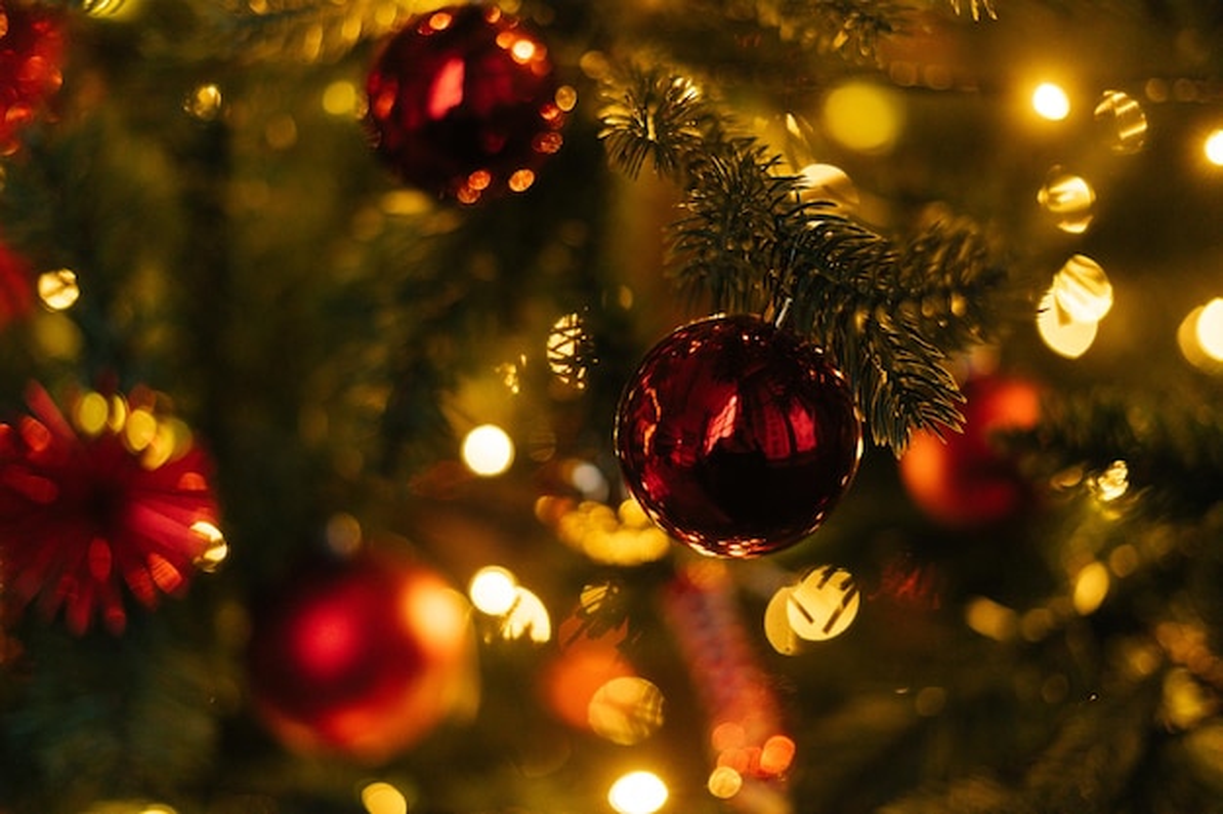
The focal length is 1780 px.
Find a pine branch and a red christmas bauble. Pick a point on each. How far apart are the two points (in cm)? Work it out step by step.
Pine branch: pixel (809, 258), depth ~ 44.1 cm
Red christmas bauble: pixel (737, 436), depth ~ 44.0 cm
Difference across the image ~ 4.8 cm
Depth difference = 44.1 - 44.0 = 0.1 cm
Straight-line distance = sqrt(difference across the image**2 + depth difference**2) = sqrt(4.8**2 + 0.1**2) = 4.8 cm
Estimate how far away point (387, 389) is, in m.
0.616
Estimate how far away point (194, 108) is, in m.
0.624
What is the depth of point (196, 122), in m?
0.629
